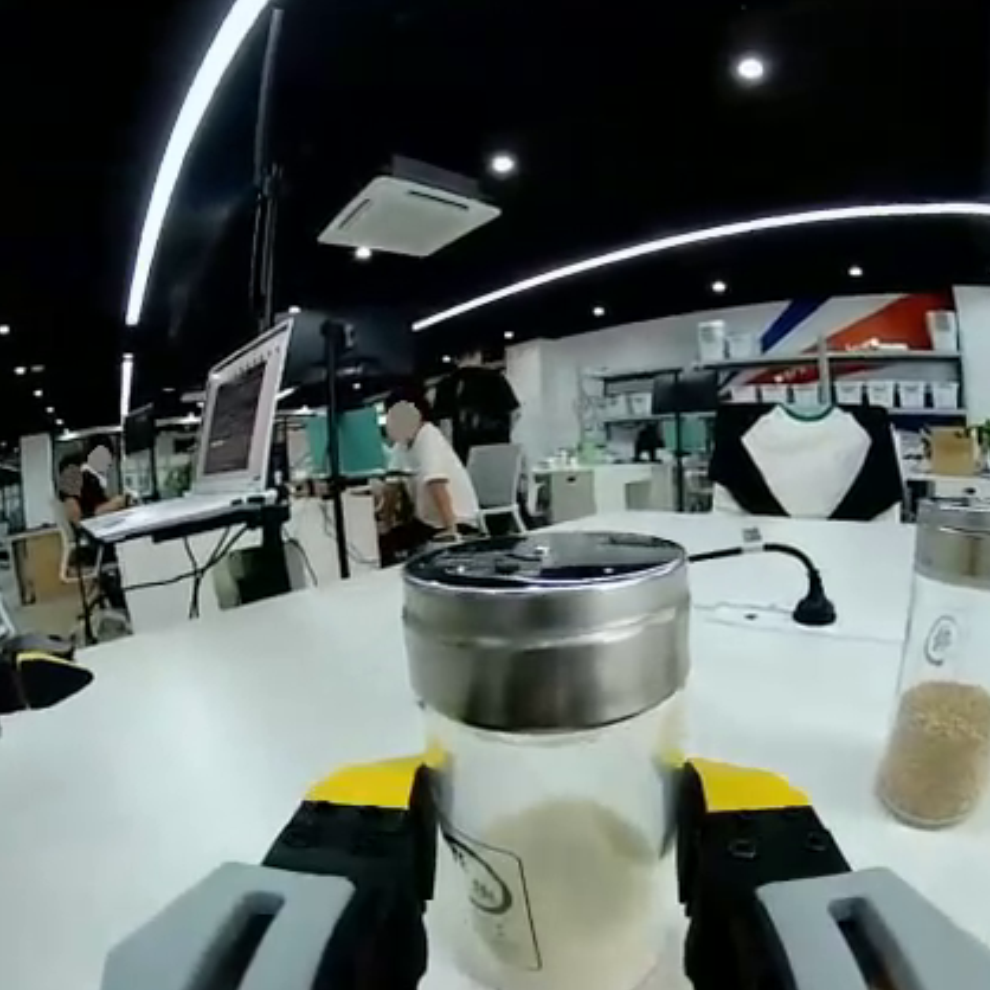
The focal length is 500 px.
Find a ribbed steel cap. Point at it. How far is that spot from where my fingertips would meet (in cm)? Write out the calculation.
Where the fingertips would meet: at (599, 741), depth ~ 12.8 cm
Ribbed steel cap: at (543, 633), depth ~ 7.0 cm
Forward = object depth - fingertip depth = 7.0 - 12.8 = -5.8 cm
Right of the fingertips ~ -1.3 cm
Down from the fingertips ~ -4.2 cm
Straight-line distance = sqrt(forward**2 + right**2 + down**2) = sqrt((-5.8)**2 + (-1.3)**2 + (-4.2)**2) = 7.3 cm
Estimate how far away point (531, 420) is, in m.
5.96
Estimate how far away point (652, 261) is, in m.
4.53
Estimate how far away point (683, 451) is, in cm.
370.6
